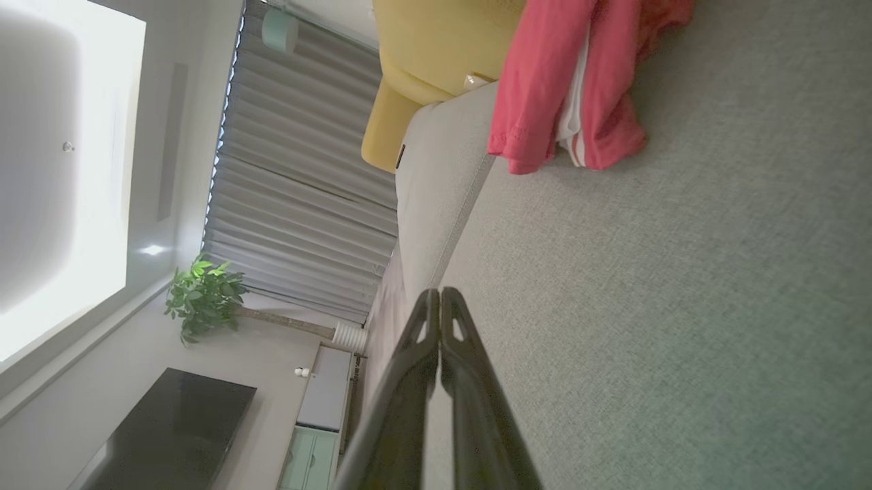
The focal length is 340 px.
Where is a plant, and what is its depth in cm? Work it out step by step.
Pixel: (205, 296)
Endpoints: (194, 342), (213, 263)
Apparent span = sqrt((213 - 194)**2 + (342 - 263)**2) = 81 px
Real span ~ 77.8 cm
Distance = focal length * real span / apparent span = 340 * 77.8 / 81 = 326.6 cm
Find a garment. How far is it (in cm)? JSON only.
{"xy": [565, 82], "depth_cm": 18.4}
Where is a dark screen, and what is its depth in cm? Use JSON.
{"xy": [177, 429], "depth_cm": 227.3}
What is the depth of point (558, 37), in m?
0.177
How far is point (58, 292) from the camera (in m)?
2.415
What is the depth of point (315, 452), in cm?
226.0
